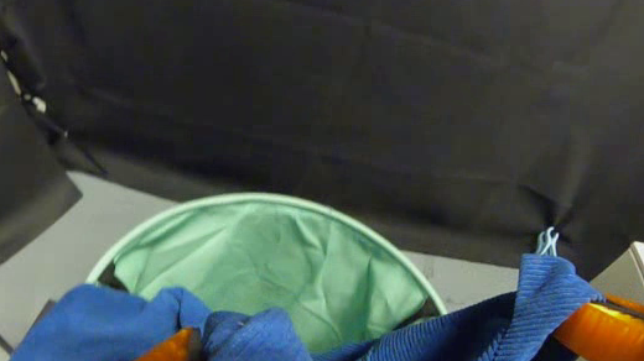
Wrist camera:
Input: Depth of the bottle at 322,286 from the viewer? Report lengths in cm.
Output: There isn't a bottle in this view.
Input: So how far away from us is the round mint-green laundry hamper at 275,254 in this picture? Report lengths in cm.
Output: 47.2 centimetres
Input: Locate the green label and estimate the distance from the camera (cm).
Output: No green label in view, so I can't say.
